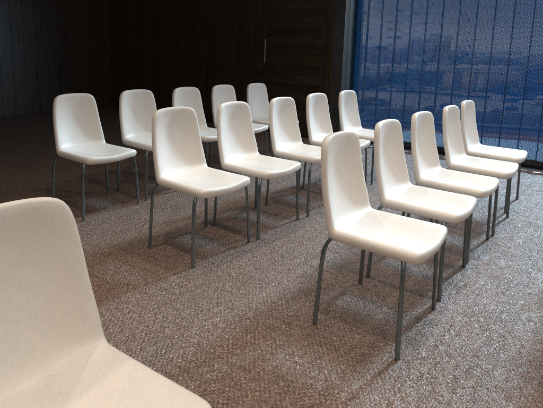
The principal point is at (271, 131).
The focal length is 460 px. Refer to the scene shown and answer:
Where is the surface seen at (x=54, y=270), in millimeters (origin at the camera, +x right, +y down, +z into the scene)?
(-577, 366, 1235)

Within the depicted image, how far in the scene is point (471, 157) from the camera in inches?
152

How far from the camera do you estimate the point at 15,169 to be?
482cm

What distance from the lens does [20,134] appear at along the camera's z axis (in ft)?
21.8

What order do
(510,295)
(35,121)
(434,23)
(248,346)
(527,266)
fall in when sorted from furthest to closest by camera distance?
(35,121), (434,23), (527,266), (510,295), (248,346)

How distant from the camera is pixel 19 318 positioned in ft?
3.84

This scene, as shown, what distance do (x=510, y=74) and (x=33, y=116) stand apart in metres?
7.70

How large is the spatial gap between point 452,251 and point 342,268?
2.74 ft

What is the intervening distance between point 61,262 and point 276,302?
142cm

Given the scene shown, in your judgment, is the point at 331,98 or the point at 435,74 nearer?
the point at 435,74

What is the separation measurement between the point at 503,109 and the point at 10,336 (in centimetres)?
568

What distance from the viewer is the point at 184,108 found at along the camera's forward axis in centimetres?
317

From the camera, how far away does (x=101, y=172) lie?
480 cm

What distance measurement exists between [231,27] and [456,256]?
5628 millimetres

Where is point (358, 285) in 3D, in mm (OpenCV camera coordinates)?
(493, 865, 2625)

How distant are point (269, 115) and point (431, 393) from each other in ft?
8.08

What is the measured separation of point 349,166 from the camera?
2425 mm

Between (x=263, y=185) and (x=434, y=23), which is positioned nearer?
(x=263, y=185)

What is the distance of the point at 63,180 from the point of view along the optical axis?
448cm

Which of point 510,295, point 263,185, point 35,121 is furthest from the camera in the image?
point 35,121

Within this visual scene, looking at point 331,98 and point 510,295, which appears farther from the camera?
point 331,98

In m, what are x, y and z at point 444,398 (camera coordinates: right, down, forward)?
(0.66, 1.02, 1.78)

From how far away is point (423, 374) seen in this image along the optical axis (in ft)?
6.25
